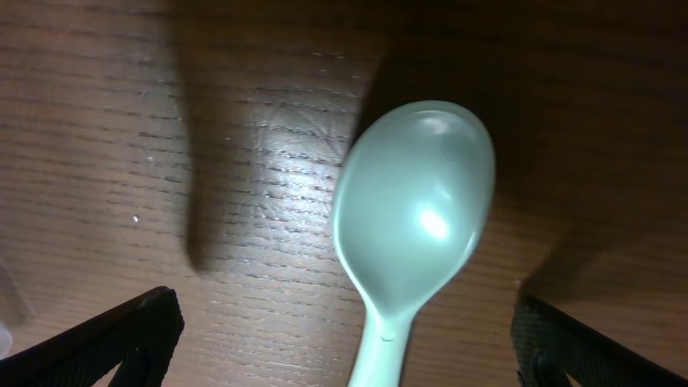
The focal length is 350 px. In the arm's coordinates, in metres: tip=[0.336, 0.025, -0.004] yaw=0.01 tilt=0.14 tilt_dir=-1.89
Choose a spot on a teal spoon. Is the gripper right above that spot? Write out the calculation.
Teal spoon: pixel (416, 181)
Spot straight below the gripper: (342, 292)
Error right in the picture ~ 0.014 m
Error up in the picture ~ 0.045 m
Picture right, in the arm's axes = (cos(yaw), sin(yaw)) = (cos(0.01), sin(0.01)) = (1.000, 0.010)
Picture up, in the arm's axes = (-sin(yaw), cos(yaw)) = (-0.010, 1.000)
Move = error right * picture right + error up * picture up = 0.014 * (1.000, 0.010) + 0.045 * (-0.010, 1.000) = (0.014, 0.045) m
New position = tip + move = (0.336, 0.025) + (0.014, 0.045) = (0.350, 0.070) m
Distance to move = sqrt(0.014**2 + 0.045**2) = 0.047 m
Lined up (within 0.02 m)? 0.047 >= 0.02, so no
